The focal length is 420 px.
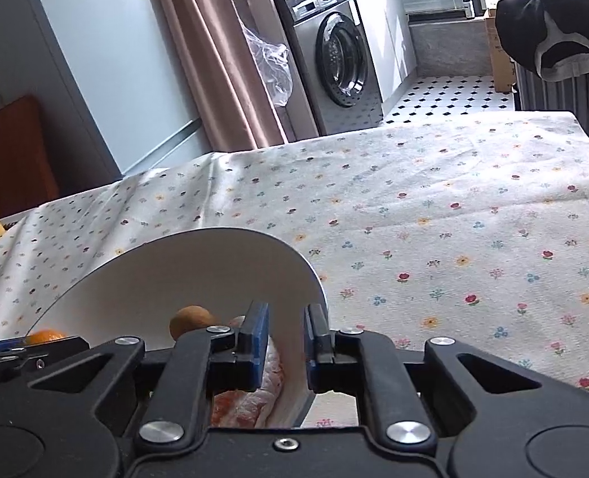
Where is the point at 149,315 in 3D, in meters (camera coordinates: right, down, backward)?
(-0.097, 0.053, -0.270)

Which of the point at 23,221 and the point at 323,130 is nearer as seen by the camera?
the point at 23,221

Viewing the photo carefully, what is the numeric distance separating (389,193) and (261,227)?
105mm

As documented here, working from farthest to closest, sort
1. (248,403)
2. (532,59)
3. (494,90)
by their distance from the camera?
(494,90) → (532,59) → (248,403)

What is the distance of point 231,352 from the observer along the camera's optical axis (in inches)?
4.03

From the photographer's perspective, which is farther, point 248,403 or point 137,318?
point 137,318

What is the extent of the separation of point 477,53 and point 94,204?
248.0cm

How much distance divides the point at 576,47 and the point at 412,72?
1846 millimetres

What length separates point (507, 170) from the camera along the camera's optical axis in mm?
294

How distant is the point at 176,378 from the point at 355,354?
0.143 feet

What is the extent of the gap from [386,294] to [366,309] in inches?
0.61

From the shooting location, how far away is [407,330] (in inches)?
8.48

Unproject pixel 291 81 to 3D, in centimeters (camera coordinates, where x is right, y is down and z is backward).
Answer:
(-1.1, -59.0, -150.0)

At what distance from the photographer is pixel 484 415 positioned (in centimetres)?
6.0

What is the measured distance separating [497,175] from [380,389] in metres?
0.27

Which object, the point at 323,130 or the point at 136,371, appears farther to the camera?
the point at 323,130

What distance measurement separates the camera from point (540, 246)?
0.736ft

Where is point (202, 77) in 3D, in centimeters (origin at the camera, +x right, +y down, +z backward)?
(-27.1, -47.4, -115.7)

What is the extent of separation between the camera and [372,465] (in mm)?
52

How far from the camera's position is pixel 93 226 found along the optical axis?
44.3cm

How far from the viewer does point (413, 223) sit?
283 mm

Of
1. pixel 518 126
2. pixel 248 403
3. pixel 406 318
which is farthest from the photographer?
pixel 518 126

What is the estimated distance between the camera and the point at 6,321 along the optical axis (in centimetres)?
33.2
